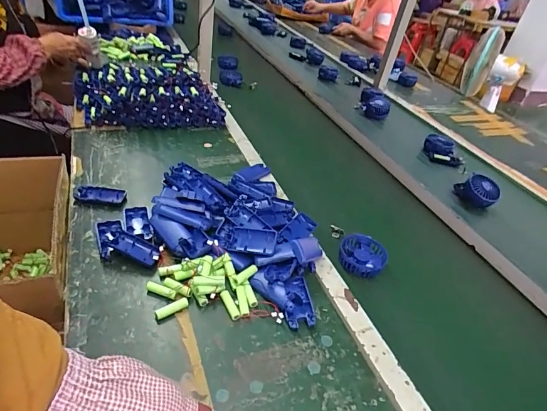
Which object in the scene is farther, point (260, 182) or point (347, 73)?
point (347, 73)

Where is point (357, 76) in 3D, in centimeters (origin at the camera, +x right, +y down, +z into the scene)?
(39.0, -59.6, 172.2)

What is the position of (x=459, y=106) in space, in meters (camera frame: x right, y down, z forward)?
(0.796, -0.423, 1.593)

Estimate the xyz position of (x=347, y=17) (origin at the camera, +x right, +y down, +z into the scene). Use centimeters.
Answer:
(50.7, -129.1, 255.9)

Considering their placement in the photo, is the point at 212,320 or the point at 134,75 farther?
the point at 134,75

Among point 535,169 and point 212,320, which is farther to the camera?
point 535,169

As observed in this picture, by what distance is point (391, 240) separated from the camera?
94.3 cm

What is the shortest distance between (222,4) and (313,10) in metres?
0.620

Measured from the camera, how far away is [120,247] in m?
0.623

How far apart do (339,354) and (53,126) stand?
1.107 m

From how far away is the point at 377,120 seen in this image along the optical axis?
1.388 m

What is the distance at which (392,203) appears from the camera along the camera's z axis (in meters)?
1.015

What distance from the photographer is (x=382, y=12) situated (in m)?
2.173

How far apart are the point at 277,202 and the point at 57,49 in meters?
0.809

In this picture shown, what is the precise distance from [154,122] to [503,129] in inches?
50.45

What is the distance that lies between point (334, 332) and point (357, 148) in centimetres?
75.5

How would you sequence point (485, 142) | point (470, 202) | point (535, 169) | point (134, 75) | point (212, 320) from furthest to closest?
point (485, 142), point (535, 169), point (134, 75), point (470, 202), point (212, 320)

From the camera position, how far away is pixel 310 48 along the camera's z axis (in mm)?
1911

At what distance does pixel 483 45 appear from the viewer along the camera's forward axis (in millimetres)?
1799

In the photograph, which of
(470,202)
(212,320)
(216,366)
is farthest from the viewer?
(470,202)

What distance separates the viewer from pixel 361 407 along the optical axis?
0.492 m

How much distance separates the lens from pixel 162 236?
25.62 inches

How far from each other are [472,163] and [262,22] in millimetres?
1575
